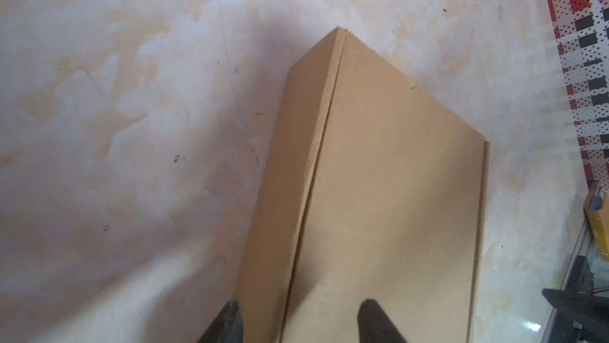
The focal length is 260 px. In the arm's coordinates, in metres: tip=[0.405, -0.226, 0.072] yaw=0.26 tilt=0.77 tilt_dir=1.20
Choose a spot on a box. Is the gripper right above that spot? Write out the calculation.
Box: at (365, 221)
Where the gripper would land: (287, 310)
Gap right in the picture ≈ 0.042 m
Gap up in the picture ≈ 0.031 m
Picture right, in the arm's axes = (cos(yaw), sin(yaw)) = (cos(0.26), sin(0.26)) = (0.966, 0.257)
Picture up, in the arm's axes = (-sin(yaw), cos(yaw)) = (-0.257, 0.966)
Move = gap right × picture right + gap up × picture up = 0.042 × (0.966, 0.257) + 0.031 × (-0.257, 0.966) = (0.033, 0.041) m
Goal = tip + move = (0.405, -0.226) + (0.033, 0.041) = (0.438, -0.185) m
Length of the move = √(0.033² + 0.041²) = 0.053 m
Lined up (within 0.02 m)? 0.053 ≥ 0.02, so no
